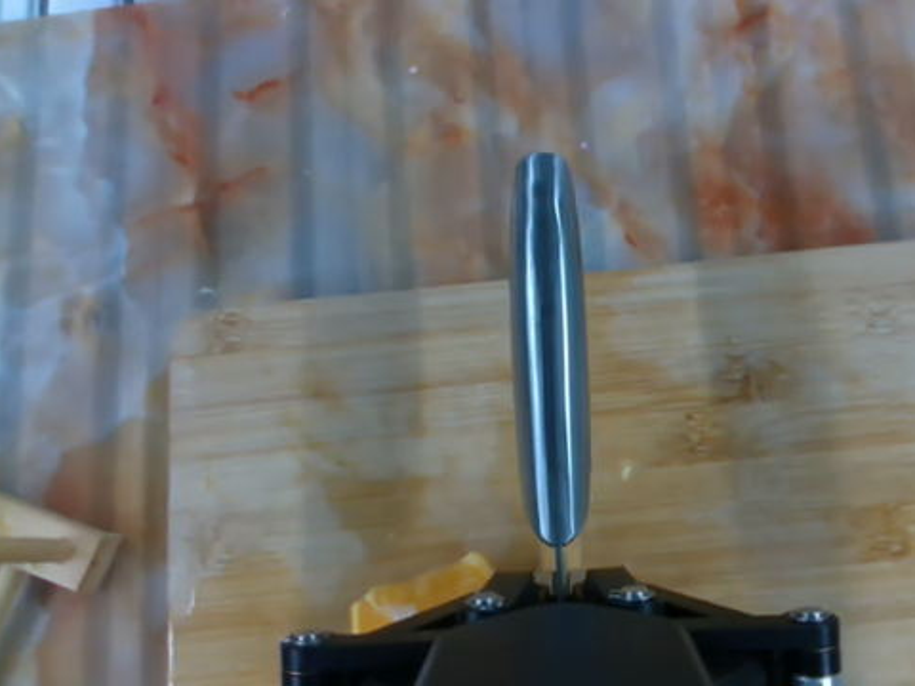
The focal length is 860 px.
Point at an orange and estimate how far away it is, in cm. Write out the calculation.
Location: (393, 601)
Edges: (352, 617), (491, 564)
Size in the image = √((491 − 352)² + (617 − 564)²) = 149 px
Physical size ≈ 5.0 cm
Depth = focal length × physical size ÷ size in the image = 860 × 5.0 ÷ 149 = 28.9 cm
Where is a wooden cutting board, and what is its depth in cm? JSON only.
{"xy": [833, 401], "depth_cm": 31.6}
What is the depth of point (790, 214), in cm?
35.1
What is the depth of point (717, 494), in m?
0.310
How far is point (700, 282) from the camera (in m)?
0.329
